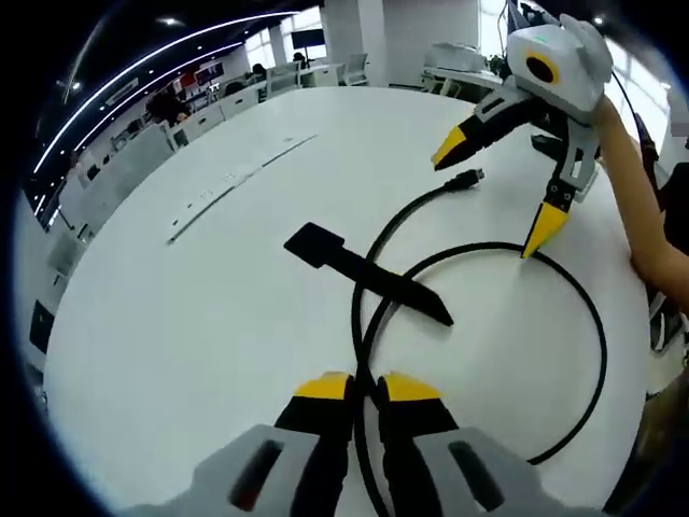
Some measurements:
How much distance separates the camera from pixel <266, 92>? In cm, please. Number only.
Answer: 170.7
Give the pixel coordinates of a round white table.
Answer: <194, 312>
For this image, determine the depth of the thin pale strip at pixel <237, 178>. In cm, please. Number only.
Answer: 28.3
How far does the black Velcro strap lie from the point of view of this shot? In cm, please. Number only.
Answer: 16.3
